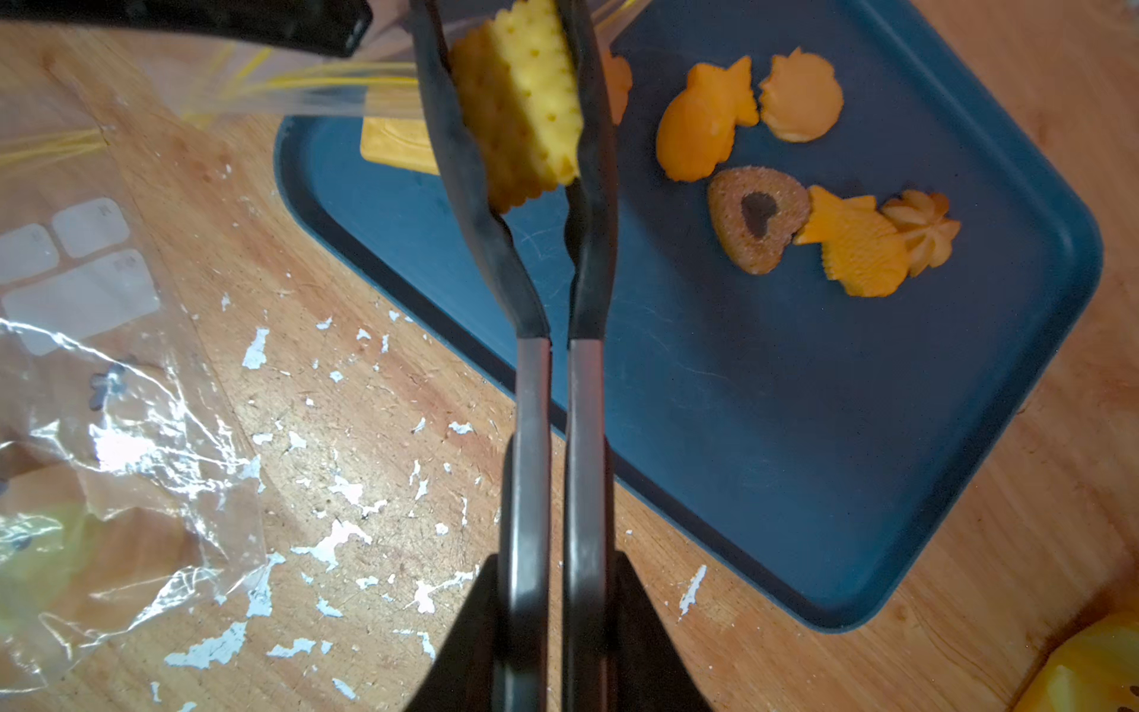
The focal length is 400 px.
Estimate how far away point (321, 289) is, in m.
0.19
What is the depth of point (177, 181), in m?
0.18
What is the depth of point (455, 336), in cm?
19.3
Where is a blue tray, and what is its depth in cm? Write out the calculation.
Location: (808, 413)
Edge pixels: (633, 491), (944, 44)
Size in pixels = √((944 − 633)² + (491 − 44)²) = 545 px
Actual size ≈ 27.7 cm
Depth = focal length × actual size / size in pixels = 400 × 27.7 / 545 = 20.3 cm
